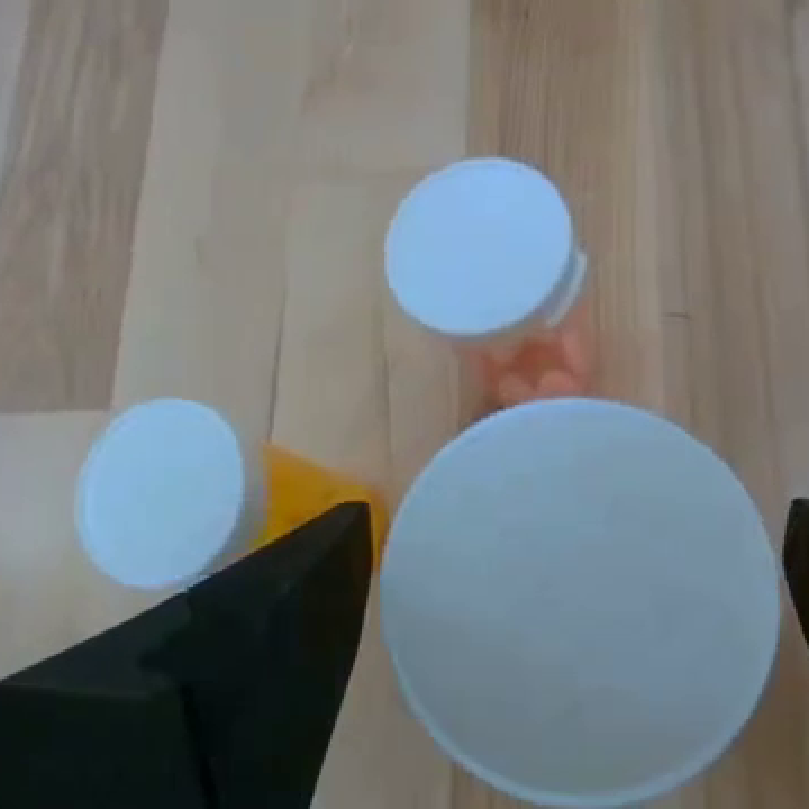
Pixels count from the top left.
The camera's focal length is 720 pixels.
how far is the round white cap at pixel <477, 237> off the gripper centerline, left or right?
1.5 cm to the left
